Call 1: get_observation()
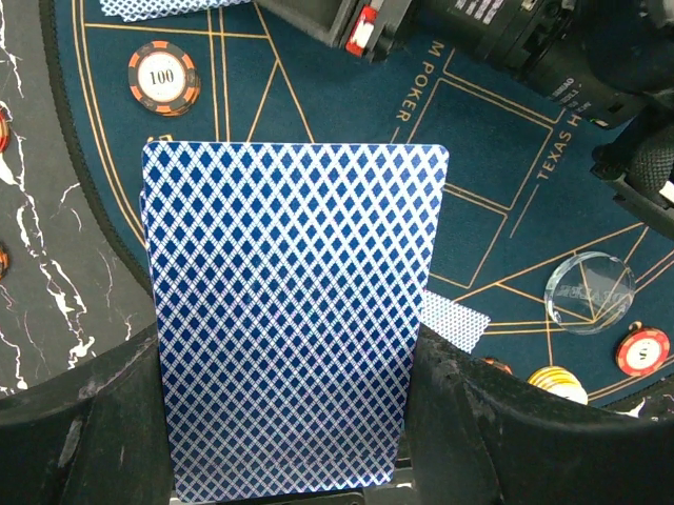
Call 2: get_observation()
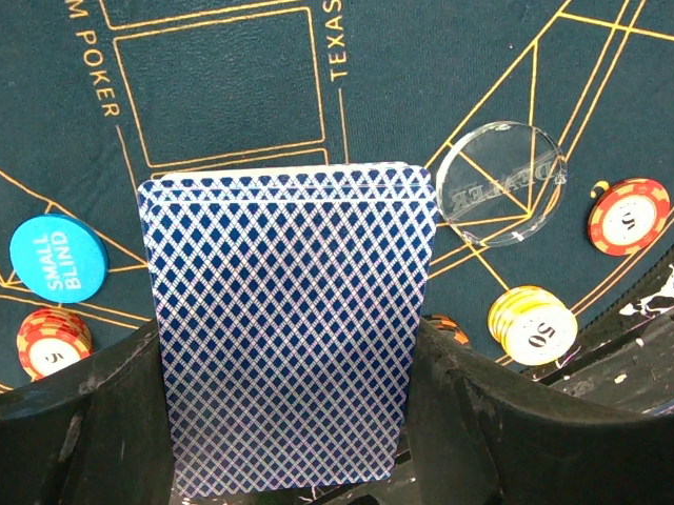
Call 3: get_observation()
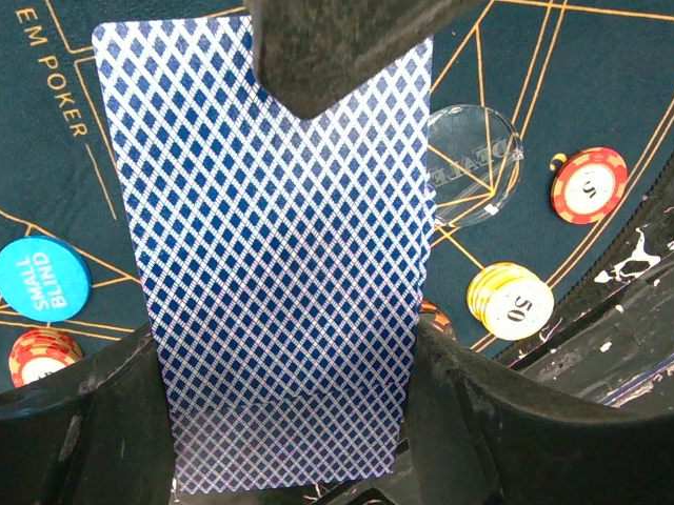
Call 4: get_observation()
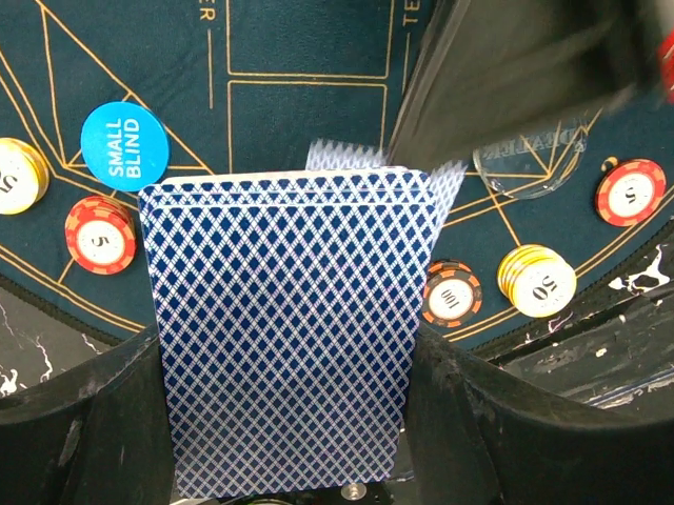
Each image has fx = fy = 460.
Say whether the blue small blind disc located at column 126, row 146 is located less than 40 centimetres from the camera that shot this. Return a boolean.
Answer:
true
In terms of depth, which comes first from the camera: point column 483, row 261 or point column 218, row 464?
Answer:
point column 218, row 464
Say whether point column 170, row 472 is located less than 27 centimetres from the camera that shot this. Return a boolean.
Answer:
true
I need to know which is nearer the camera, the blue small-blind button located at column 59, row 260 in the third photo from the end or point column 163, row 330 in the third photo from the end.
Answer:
point column 163, row 330 in the third photo from the end
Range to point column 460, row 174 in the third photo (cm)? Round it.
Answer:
25 centimetres
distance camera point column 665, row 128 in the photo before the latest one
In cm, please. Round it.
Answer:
26 centimetres
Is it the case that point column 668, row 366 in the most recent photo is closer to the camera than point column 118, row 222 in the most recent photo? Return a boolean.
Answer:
false
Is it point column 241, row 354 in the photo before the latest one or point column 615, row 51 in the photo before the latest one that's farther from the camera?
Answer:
point column 615, row 51 in the photo before the latest one
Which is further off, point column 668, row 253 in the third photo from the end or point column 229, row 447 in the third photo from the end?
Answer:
point column 668, row 253 in the third photo from the end
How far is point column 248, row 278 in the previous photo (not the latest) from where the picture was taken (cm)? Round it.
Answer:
10 centimetres
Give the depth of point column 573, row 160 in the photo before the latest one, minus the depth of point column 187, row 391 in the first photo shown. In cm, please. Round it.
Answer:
14 centimetres
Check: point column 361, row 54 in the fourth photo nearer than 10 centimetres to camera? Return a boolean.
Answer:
false
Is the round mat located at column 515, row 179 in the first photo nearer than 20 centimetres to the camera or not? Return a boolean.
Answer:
false
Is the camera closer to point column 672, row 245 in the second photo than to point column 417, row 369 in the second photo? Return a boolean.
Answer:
false
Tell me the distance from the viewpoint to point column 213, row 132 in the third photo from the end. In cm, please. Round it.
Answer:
22 centimetres
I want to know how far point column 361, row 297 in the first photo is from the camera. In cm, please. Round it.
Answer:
11 centimetres
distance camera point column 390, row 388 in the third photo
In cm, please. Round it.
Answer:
12 centimetres
